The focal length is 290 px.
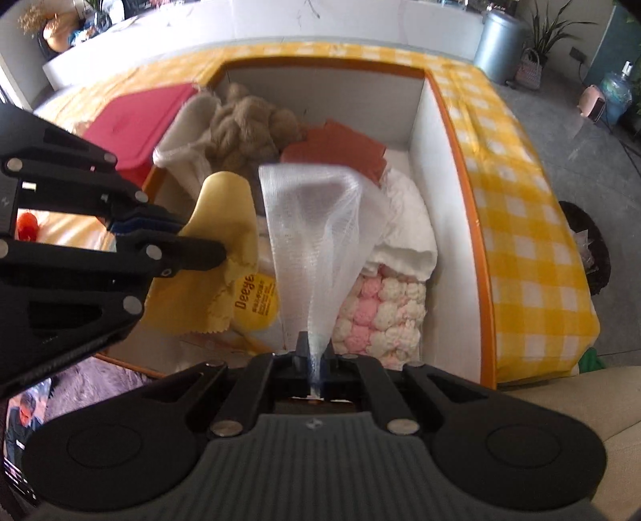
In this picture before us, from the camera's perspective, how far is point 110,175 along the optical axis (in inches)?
4.58

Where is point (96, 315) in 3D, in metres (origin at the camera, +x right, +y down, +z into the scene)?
(-0.076, 0.015, 0.083)

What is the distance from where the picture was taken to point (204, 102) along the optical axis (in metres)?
0.209

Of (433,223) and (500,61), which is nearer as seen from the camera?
(433,223)

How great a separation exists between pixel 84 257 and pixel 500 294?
1.048 ft

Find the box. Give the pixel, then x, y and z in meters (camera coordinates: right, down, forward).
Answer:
[452,132], at (0.104, -0.107, 0.196)

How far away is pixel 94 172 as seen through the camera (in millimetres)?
108

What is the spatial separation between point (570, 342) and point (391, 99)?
331mm

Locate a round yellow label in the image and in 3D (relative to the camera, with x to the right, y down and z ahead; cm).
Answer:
(256, 298), at (-4.2, 1.8, 20.7)

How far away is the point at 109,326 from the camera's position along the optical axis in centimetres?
8.3

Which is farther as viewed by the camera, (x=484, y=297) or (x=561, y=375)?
(x=561, y=375)

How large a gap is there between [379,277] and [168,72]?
0.584 metres

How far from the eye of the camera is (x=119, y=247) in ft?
0.348

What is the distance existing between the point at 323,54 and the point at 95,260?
1.797 ft

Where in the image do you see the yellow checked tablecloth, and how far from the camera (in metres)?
[521,192], 0.314 metres

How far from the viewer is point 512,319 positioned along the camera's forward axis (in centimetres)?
24.8

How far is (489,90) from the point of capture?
424mm

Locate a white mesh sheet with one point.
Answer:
(320, 224)

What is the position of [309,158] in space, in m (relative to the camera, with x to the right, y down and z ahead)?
(-0.005, -0.087, 0.220)

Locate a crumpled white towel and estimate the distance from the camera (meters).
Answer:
[404,228], 0.222 meters

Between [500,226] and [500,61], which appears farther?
[500,61]

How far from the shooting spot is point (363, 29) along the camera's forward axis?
1240 mm
